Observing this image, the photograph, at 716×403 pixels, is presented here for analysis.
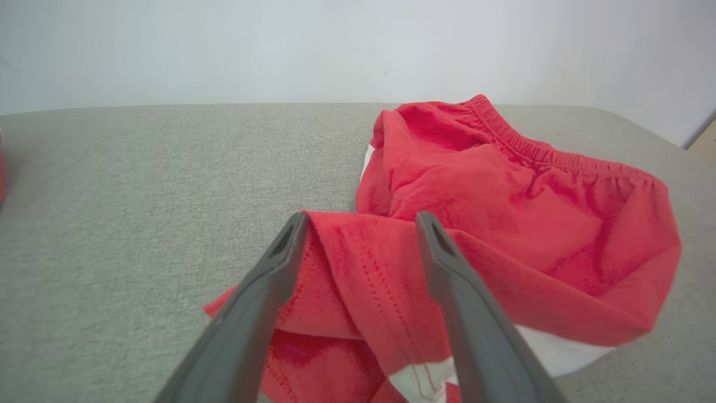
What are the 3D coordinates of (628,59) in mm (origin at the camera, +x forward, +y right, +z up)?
(609, 661, 380)

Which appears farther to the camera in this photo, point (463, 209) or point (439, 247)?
point (463, 209)

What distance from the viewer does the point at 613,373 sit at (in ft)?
0.473

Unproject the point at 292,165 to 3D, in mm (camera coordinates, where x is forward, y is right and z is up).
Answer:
(229, -56, 42)

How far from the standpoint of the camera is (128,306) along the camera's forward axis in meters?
0.133

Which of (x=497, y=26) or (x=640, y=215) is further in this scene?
(x=497, y=26)

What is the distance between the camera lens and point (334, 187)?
0.216 m

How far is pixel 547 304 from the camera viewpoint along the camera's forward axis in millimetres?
115

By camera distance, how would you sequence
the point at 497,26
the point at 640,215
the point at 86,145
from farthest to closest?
the point at 497,26
the point at 86,145
the point at 640,215

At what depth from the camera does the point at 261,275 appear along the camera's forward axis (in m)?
0.076

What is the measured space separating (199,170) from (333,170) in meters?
0.108

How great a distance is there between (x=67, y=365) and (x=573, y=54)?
87.8 cm

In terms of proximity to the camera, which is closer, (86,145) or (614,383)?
(614,383)

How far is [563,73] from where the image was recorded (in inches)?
23.42

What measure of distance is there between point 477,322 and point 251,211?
0.163 meters

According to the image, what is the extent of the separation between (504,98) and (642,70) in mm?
409

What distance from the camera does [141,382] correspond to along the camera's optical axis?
11.4 centimetres

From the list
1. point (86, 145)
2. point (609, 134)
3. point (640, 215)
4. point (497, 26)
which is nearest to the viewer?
point (640, 215)

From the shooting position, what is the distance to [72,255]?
0.486 ft

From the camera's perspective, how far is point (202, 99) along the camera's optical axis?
458mm

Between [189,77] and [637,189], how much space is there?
23.05 inches

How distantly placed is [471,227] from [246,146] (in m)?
0.205

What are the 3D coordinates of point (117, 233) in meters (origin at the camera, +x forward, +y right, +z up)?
(0.162, -0.151, -0.012)
